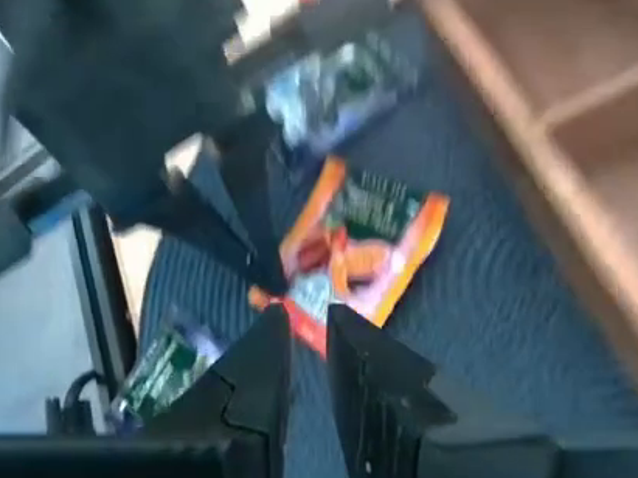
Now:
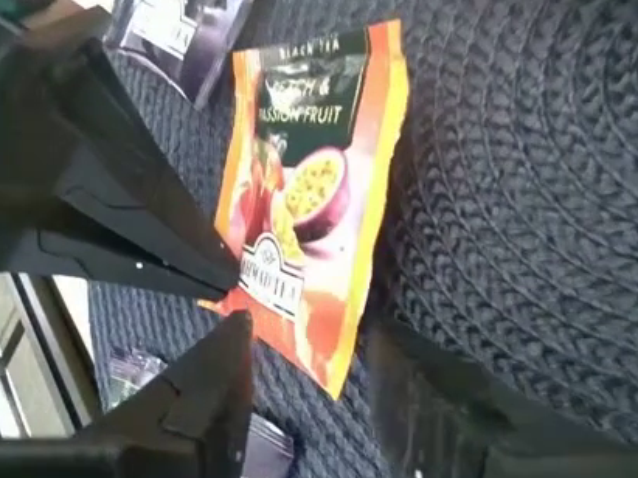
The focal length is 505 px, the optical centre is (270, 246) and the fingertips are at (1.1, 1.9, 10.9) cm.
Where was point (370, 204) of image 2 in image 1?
[397, 283]
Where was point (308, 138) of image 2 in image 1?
[370, 230]
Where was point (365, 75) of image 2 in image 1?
[418, 214]
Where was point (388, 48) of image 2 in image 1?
[437, 207]
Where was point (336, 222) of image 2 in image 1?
[372, 283]
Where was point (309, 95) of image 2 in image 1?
[377, 207]
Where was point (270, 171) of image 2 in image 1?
[336, 237]
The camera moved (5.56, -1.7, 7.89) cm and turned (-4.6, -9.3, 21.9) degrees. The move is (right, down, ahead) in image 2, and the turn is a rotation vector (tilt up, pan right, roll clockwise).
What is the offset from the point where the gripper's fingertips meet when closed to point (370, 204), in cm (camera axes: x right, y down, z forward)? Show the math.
In image 1: (397, 283)
Lens distortion: small
With the camera's turn undone = (397, 283) rotated by (4.6, 9.3, -21.9) degrees = (484, 175)
Shift in x = 484 - 370 = 114 px
Pixels from centre = 484 - 270 = 214 px
Depth = (focal length × move right - pixels from centre × move ahead) / shift = (505 × 5.56 - 214 × 7.89) / 114 = (2807.8 - 1688.46) / 114 = 1119.34 / 114 = 9.8 cm
Right of the camera = (x - centre x) × depth / focal length = (370 - 270) × 9.8 / 505 = 1.9 cm
Down from the camera = (y - centre y) × depth / focal length = (204 - 246) × 9.8 / 505 = -0.8 cm
Offset = (right, down, depth) - fingertips = (1.9, -0.8, 9.8) - (1.1, 1.9, 10.9) = (0.8, -2.7, -1.1) cm
Would closing now pinch that exact spot? no
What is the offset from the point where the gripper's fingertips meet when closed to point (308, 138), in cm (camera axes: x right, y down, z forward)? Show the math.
In image 1: (370, 230)
Lens distortion: small
With the camera's turn undone = (370, 230) rotated by (4.6, 9.3, -21.9) degrees = (436, 134)
Shift in x = 436 - 308 = 128 px
Pixels from centre = 436 - 270 = 166 px
Depth = (focal length × move right - pixels from centre × move ahead) / shift = (505 × 5.56 - 166 × 7.89) / 128 = (2807.8 - 1309.74) / 128 = 1498.06 / 128 = 11.7 cm
Right of the camera = (x - centre x) × depth / focal length = (308 - 270) × 11.7 / 505 = 0.9 cm
Down from the camera = (y - centre y) × depth / focal length = (138 - 246) × 11.7 / 505 = -2.5 cm
Offset = (right, down, depth) - fingertips = (0.9, -2.5, 11.7) - (1.1, 1.9, 10.9) = (-0.2, -4.4, 0.8) cm
Would closing now pinch that exact spot? no
